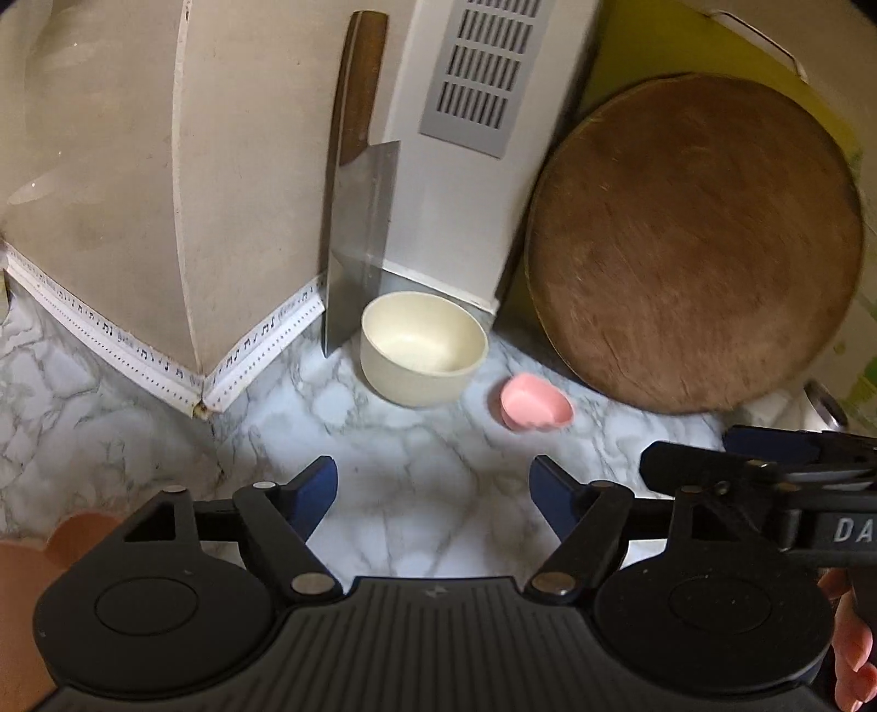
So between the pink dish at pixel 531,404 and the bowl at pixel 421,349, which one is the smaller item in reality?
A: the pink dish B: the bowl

A

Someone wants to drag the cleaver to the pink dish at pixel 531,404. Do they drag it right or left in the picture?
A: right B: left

A

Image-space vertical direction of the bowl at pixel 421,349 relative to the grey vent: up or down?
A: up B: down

B

